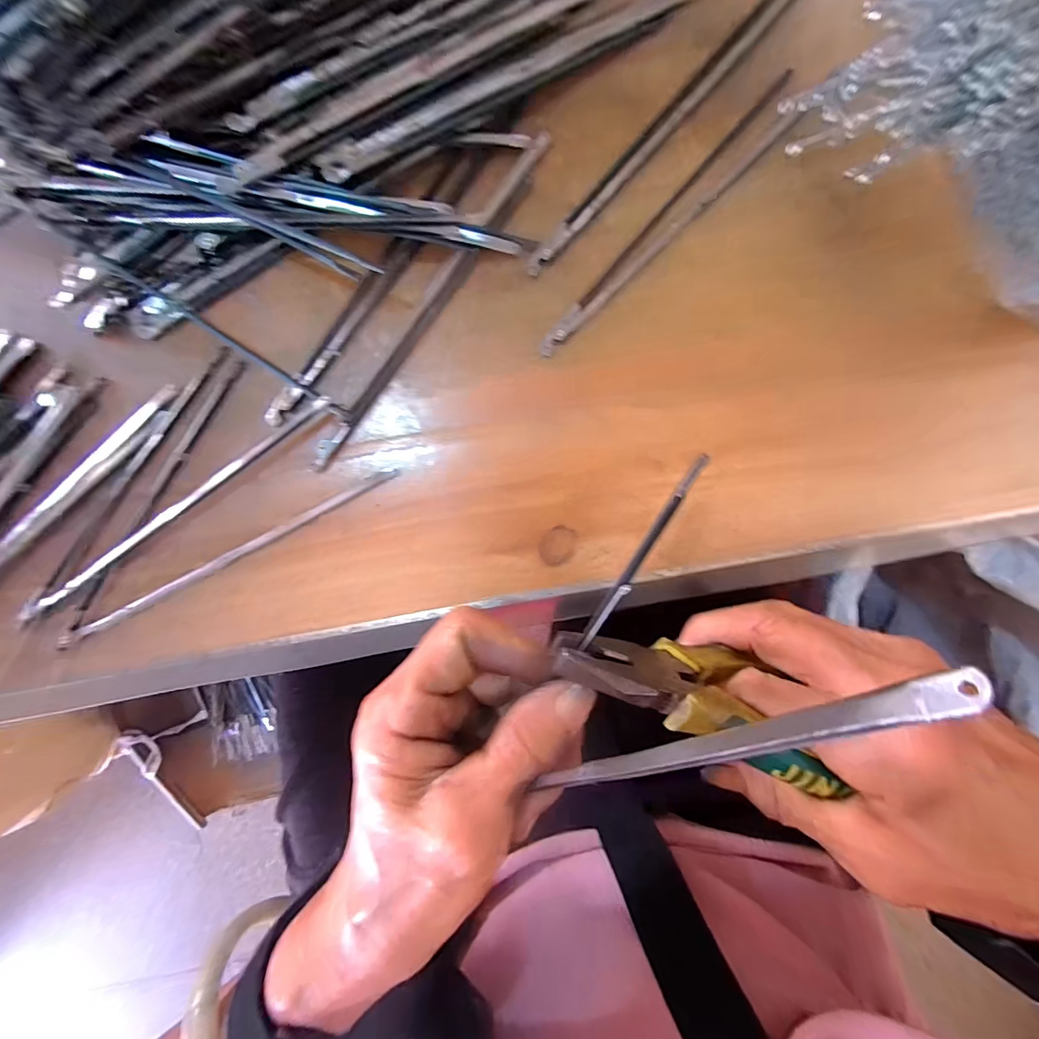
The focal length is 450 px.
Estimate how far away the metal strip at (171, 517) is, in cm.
21.3
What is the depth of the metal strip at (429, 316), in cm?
21.1
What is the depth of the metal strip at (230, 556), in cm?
21.8
